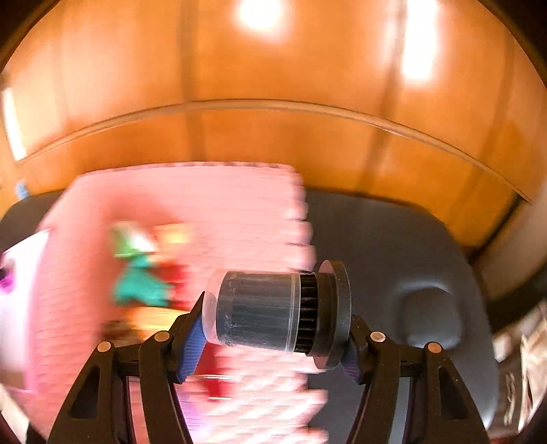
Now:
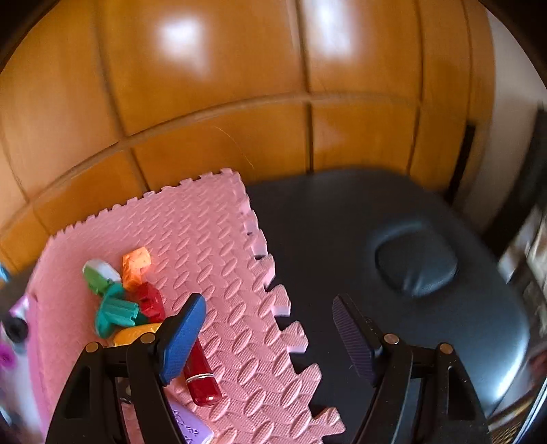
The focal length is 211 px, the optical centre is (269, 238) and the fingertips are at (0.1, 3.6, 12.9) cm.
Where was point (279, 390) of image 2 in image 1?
[286, 404]
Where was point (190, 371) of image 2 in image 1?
[204, 368]
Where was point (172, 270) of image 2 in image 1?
[208, 257]
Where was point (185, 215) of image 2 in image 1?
[235, 201]
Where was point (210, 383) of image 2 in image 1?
[222, 383]
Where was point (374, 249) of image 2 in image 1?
[399, 296]
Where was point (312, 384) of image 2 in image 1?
[317, 406]
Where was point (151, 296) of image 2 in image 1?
[179, 280]
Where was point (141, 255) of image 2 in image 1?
[178, 231]
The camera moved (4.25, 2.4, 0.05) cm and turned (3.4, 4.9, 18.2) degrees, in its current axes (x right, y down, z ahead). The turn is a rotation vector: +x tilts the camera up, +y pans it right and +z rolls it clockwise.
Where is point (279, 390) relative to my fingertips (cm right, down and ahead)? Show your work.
Same point in image 1: (286, 404)
Lens distortion: too large to triangulate
Depth by eye ≈ 14.5 cm
Right of the camera ≈ 0.8 cm
Down from the camera ≈ 13.0 cm
Offset = (right, down, depth) - fingertips = (0.8, 13.0, 14.5) - (0.1, 3.6, 12.9) = (0.7, 9.4, 1.6) cm
Between the fingers? no
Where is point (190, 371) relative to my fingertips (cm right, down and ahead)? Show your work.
Same point in image 1: (204, 368)
Lens distortion: too large to triangulate
Depth by eye ≈ 14.1 cm
Right of the camera ≈ -6.6 cm
Down from the camera ≈ 11.1 cm
Offset = (right, down, depth) - fingertips = (-6.6, 11.1, 14.1) - (0.1, 3.6, 12.9) = (-6.7, 7.5, 1.2) cm
Between the fingers? no
